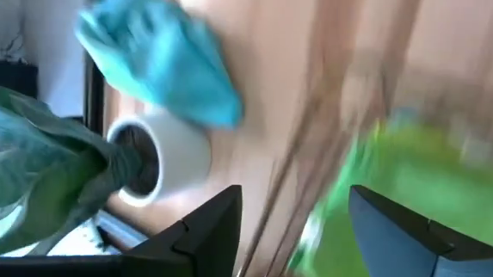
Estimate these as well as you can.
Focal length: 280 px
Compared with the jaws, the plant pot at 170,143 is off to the left.
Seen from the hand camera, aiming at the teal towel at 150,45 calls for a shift up.
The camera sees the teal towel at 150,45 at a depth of 0.302 m.
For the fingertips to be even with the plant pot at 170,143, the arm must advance 0.180 m.
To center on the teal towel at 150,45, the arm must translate left.
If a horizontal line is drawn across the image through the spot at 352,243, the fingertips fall above it.
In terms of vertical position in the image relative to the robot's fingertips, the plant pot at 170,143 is further up.
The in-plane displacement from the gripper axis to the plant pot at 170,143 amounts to 0.120 m to the left and 0.037 m down.
